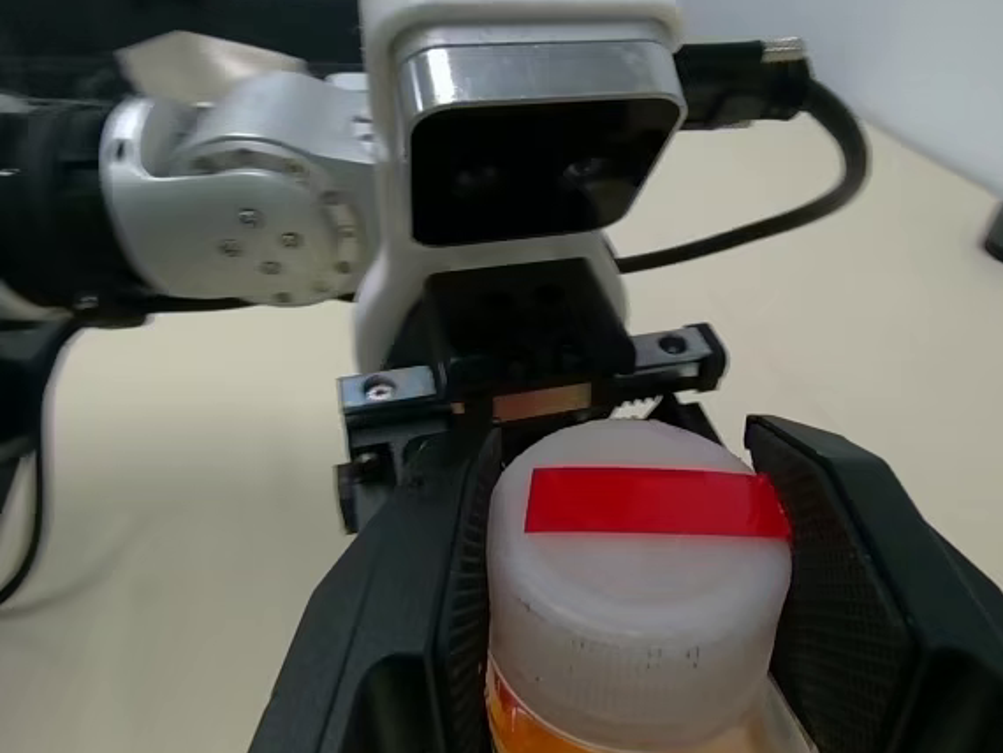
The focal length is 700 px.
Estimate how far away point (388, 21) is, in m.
0.09
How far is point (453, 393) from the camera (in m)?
0.13
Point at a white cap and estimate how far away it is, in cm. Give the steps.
Pixel: (637, 567)
Edge pixels: (490, 586), (787, 586)
Size in pixels = 787 - 490 = 297 px
Physical size ≈ 3.4 cm
Distance = focal length × physical size / size in pixels = 700 × 3.4 / 297 = 8.0 cm
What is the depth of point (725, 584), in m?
0.08
